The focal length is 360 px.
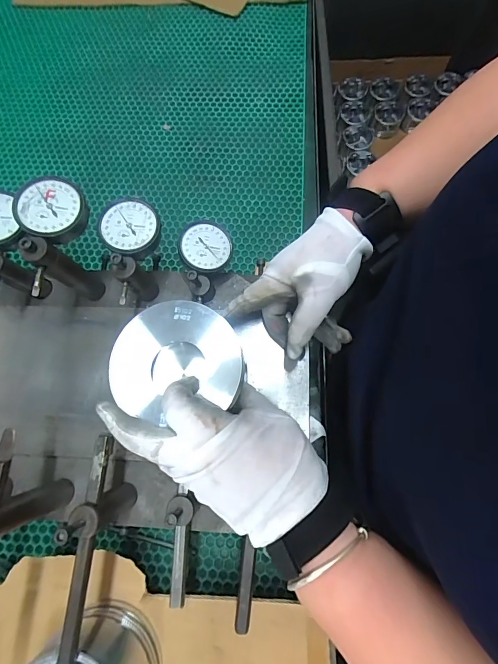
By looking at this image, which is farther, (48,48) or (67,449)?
(48,48)

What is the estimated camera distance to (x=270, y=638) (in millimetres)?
340

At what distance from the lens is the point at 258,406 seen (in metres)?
0.28

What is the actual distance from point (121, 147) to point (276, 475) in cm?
59.7

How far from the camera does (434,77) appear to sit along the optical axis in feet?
5.20

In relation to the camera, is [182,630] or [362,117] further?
[362,117]

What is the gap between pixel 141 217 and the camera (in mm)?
328

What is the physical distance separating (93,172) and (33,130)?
15.6 centimetres

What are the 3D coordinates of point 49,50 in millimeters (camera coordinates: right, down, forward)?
(-392, -553, 667)

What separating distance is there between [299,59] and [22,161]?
55.5cm

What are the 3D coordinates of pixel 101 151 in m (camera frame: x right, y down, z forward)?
(-0.255, -0.314, 0.605)

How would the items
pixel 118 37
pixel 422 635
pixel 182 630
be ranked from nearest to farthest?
pixel 422 635 < pixel 182 630 < pixel 118 37

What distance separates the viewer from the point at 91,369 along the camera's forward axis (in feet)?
1.22

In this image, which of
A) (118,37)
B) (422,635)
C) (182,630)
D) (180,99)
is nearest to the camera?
(422,635)

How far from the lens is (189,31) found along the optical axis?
28.08 inches

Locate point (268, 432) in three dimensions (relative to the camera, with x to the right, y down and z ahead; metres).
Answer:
(0.013, 0.068, 0.258)

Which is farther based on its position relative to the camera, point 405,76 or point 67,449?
point 405,76

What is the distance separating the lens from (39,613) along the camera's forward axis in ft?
1.18

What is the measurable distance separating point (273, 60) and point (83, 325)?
65.0cm

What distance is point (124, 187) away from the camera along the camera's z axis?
580mm

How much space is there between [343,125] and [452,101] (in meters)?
1.39

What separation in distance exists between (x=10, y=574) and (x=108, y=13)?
952 mm

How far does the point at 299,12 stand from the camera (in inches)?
29.05
